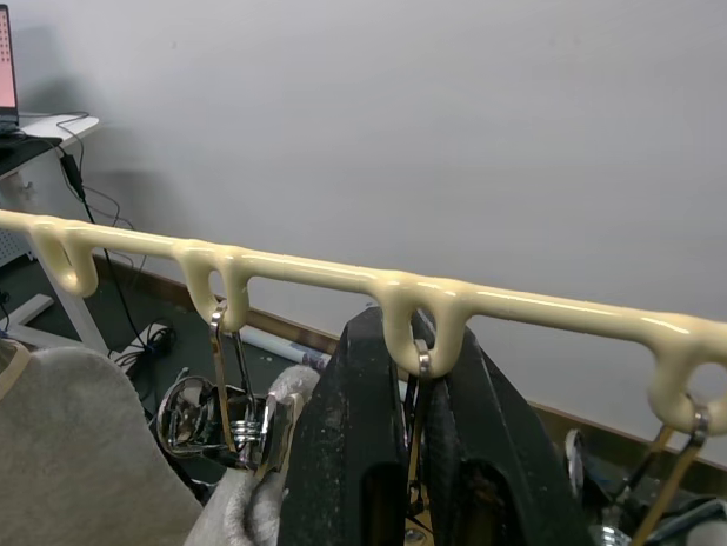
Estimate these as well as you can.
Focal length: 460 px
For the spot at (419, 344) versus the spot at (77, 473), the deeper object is the spot at (77, 473).
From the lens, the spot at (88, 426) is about 0.184 m away.
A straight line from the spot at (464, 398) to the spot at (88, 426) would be 0.176 m long.
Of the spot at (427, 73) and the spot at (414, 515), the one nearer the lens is the spot at (414, 515).
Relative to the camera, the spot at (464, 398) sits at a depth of 0.069 m.
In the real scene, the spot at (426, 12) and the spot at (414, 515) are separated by 0.737 m, point to point.
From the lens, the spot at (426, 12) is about 0.670 m away.
